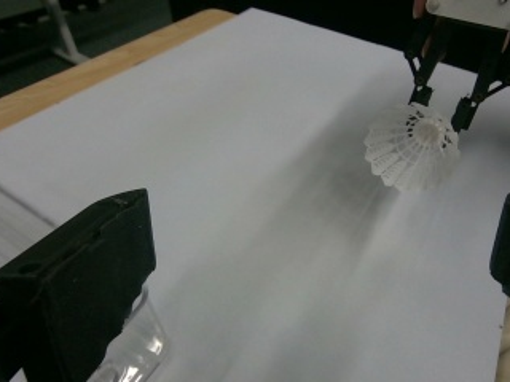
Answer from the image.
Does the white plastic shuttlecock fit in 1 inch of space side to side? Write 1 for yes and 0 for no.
0
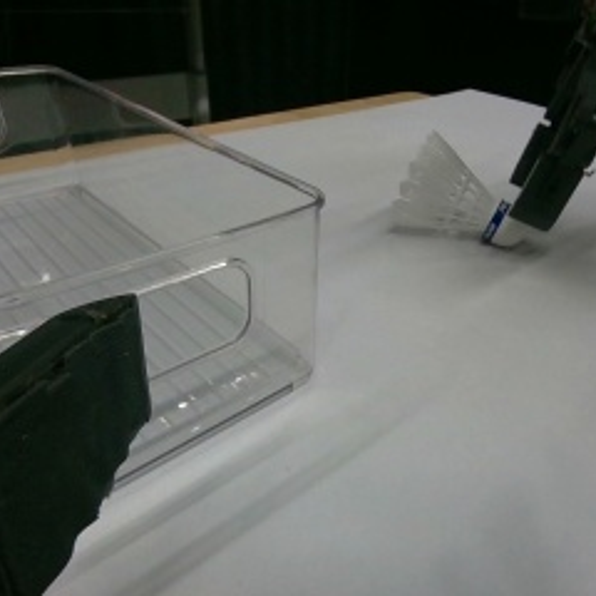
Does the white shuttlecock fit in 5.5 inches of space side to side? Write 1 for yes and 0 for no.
1
